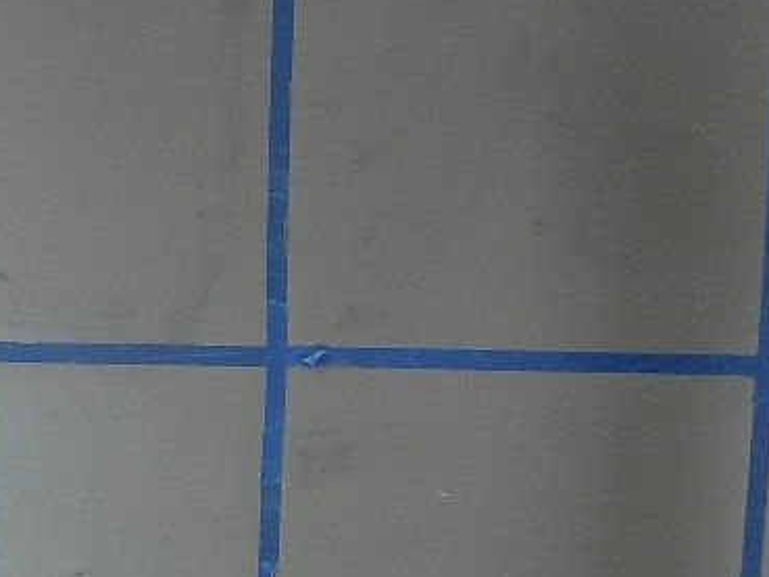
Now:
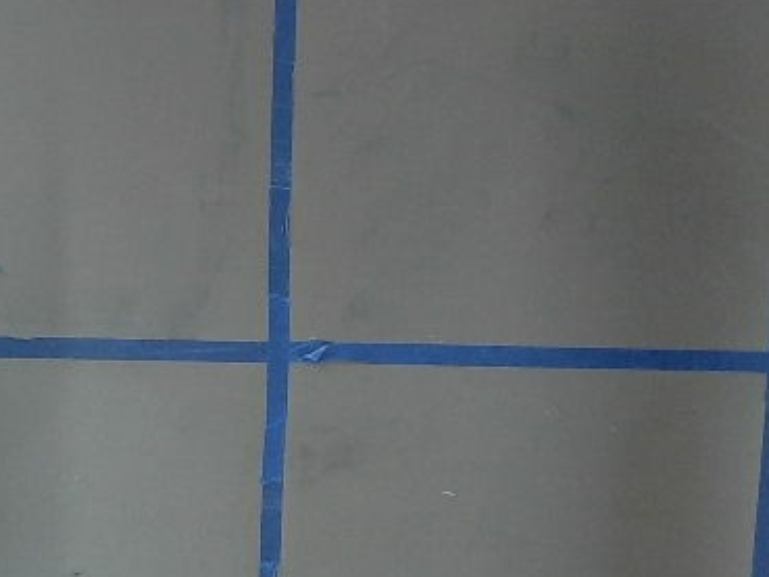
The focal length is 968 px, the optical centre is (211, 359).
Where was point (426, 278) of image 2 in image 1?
[420, 283]
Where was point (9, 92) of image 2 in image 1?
[13, 103]
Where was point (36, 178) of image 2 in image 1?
[39, 186]
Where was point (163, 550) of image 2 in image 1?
[163, 551]
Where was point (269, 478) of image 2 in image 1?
[268, 479]
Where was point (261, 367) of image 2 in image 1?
[260, 371]
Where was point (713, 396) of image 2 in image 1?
[703, 399]
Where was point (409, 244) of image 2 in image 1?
[404, 251]
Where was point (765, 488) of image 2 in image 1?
[754, 489]
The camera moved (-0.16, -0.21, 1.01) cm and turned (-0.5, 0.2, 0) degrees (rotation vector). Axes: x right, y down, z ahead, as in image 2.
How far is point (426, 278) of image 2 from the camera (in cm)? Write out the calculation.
Same point in image 1: (420, 283)
Lens distortion: small
With the camera's turn undone = (420, 283) rotated by (0.5, -0.2, 0) degrees = (417, 275)
Shift in x = 417 - 426 = -9 px, too small to triangulate
Estimated depth ≈ 45.3 cm
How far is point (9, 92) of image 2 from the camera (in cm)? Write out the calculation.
Same point in image 1: (13, 103)
Lens distortion: small
With the camera's turn undone = (13, 103) rotated by (0.5, -0.2, 0) degrees = (9, 94)
Shift in y = 94 - 92 = 2 px, too small to triangulate
Estimated depth ≈ 44.5 cm
